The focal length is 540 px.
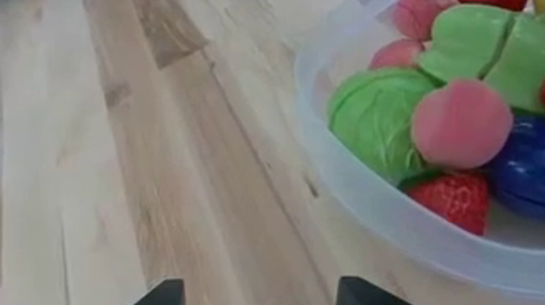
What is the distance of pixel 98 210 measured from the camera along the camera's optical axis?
303 mm

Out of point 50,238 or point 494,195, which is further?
point 50,238

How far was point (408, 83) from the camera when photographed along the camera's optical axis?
8.83 inches

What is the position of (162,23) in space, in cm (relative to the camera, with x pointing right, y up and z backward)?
(-8.5, 9.8, -41.5)

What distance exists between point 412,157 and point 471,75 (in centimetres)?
4.1

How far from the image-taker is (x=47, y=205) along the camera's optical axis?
12.67 inches

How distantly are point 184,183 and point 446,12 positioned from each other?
0.15 metres

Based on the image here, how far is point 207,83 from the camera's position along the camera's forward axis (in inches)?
13.65

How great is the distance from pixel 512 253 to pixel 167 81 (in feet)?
0.85

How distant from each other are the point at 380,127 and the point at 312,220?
2.30 inches

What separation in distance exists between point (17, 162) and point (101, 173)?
84mm

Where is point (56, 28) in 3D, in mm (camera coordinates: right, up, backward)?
(-195, 112, -476)

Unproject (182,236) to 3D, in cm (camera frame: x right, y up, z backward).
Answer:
(-4.7, -4.3, -27.0)

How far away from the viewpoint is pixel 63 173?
13.26 inches

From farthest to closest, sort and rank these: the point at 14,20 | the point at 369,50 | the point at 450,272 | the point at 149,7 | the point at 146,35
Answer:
the point at 14,20, the point at 149,7, the point at 146,35, the point at 369,50, the point at 450,272

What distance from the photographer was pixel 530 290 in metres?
0.16

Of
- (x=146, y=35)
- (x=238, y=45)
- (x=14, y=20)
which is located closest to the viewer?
(x=238, y=45)

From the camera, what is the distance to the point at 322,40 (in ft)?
0.86

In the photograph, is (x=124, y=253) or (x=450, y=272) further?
(x=124, y=253)

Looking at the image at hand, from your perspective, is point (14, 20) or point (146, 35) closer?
point (146, 35)

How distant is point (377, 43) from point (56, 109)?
0.24 m

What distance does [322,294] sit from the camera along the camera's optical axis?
0.23m

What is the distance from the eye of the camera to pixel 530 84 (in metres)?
0.21
